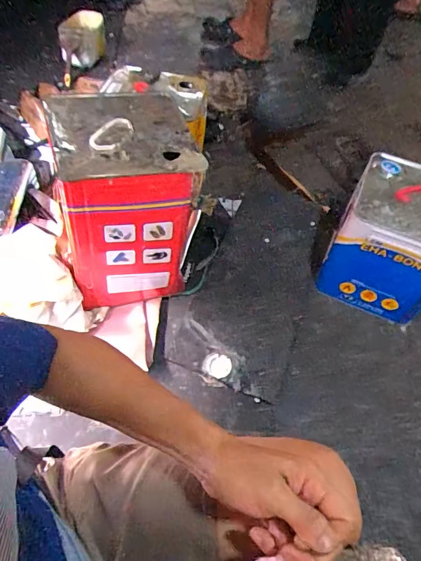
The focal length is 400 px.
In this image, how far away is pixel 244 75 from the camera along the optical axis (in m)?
1.61

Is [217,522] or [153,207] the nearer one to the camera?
[217,522]

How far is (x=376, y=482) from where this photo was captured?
733mm

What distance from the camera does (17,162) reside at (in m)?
0.96

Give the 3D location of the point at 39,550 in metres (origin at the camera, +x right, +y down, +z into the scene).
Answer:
(-0.175, 0.275, 0.403)

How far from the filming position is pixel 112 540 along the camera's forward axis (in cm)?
42.1

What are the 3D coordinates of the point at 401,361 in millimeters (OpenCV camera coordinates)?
(418, 176, 863)

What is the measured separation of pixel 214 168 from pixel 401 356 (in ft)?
2.44

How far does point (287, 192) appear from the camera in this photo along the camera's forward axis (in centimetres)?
118.4

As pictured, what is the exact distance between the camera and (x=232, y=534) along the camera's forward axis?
375 millimetres

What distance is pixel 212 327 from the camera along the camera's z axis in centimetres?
88.1

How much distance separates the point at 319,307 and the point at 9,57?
1.55m

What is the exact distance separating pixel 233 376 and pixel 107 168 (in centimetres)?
46.1

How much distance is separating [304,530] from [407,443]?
59.6cm

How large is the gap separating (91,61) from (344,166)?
100.0cm

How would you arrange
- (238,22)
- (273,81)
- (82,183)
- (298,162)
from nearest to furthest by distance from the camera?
(82,183) → (298,162) → (273,81) → (238,22)

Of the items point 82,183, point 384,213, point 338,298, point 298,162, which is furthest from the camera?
point 298,162

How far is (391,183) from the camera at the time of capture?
827mm

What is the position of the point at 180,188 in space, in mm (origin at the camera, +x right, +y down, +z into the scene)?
(-48, -147, 632)

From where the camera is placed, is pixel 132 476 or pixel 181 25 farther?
pixel 181 25

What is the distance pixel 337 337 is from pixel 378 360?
9.9cm

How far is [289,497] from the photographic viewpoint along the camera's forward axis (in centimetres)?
29.6
